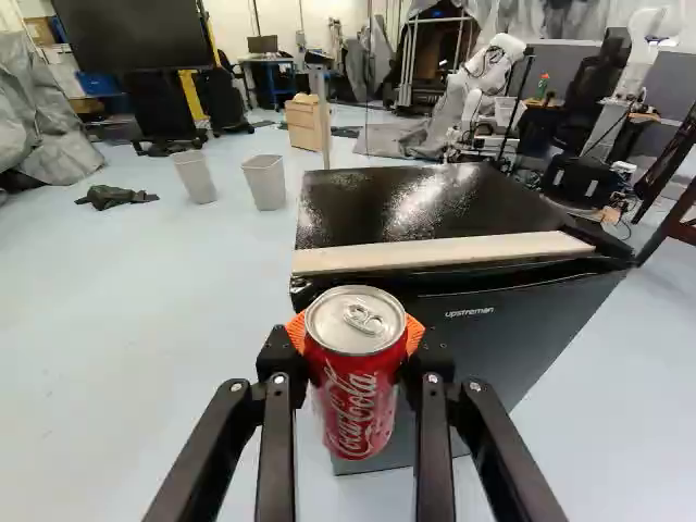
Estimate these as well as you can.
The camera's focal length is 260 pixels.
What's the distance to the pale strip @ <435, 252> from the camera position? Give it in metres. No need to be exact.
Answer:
Around 0.4 m
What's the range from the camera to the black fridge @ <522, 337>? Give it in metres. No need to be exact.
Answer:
Around 0.4 m
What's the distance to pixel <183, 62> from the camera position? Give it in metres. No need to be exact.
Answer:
Around 2.7 m
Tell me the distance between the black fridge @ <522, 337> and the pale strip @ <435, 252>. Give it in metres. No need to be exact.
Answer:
Around 0.2 m
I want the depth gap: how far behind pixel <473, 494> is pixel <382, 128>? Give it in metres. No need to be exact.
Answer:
Around 3.4 m
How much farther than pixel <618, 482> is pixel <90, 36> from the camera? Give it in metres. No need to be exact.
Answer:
Around 1.8 m
